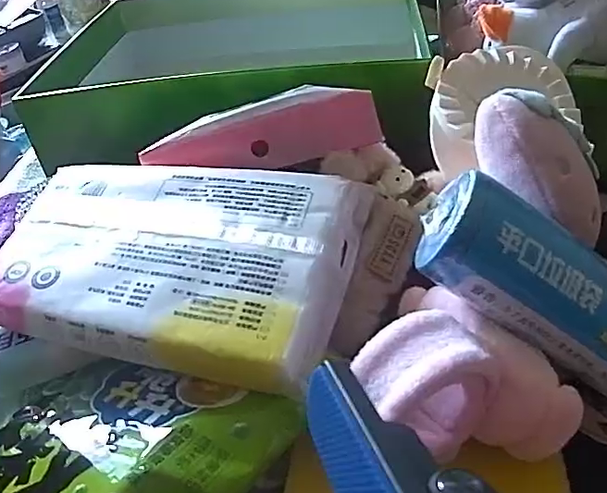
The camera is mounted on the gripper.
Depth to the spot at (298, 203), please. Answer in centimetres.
I'd say 20.8 cm.

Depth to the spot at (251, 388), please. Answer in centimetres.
I'd say 17.1 cm.

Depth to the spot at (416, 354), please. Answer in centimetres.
I'd say 15.4 cm.

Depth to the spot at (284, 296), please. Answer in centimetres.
I'd say 17.8 cm.

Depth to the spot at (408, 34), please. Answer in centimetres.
I'd say 46.5 cm.

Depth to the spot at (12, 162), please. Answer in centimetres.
I'd say 67.4 cm.

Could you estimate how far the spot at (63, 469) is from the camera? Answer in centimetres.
Somewhere near 15.0 cm.

